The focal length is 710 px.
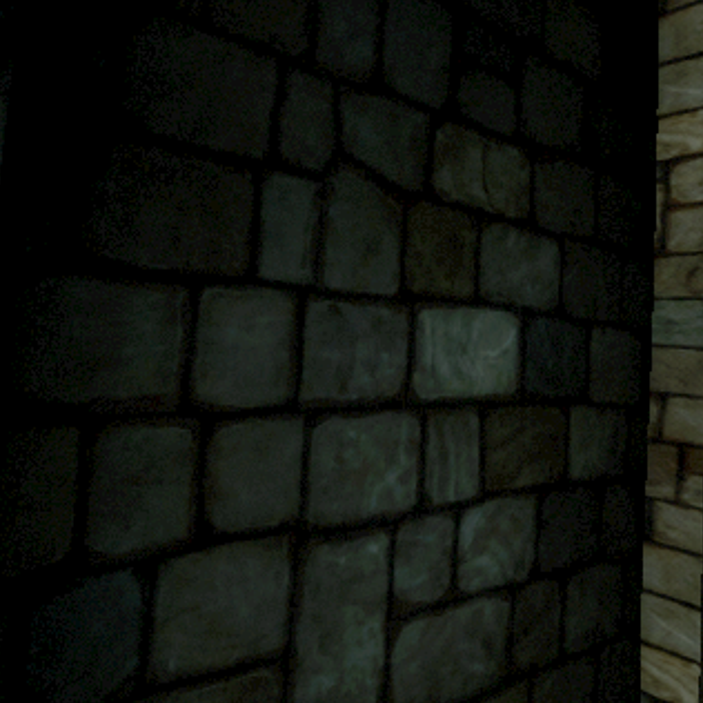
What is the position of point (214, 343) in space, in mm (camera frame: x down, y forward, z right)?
(-32, 2090, -364)

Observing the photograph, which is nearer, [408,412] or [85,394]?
[85,394]

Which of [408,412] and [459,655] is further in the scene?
[459,655]

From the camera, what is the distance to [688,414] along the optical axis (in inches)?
126

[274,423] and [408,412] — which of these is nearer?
[274,423]

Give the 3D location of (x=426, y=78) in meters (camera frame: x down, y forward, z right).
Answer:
(-0.98, 2.46, 0.27)

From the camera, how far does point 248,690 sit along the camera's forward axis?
2.22m

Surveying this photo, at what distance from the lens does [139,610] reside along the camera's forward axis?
2038 mm

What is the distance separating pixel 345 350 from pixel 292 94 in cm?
82

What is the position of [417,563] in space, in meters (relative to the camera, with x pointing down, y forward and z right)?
(0.73, 2.56, 0.25)

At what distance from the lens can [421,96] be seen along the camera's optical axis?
8.04ft

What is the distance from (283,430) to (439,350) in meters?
0.65

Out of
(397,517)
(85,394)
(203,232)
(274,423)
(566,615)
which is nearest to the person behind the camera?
(85,394)

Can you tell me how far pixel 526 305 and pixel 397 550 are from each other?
106 cm

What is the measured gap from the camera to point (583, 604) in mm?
3121

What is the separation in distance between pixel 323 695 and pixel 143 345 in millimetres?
1235

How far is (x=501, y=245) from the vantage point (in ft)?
8.98

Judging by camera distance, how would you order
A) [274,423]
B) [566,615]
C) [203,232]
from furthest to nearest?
[566,615]
[274,423]
[203,232]

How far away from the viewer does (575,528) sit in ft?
10.1

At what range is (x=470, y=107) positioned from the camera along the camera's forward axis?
102 inches

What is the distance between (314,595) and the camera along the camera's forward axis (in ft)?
7.65

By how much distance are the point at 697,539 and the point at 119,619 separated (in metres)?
2.46

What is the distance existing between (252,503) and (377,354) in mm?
600
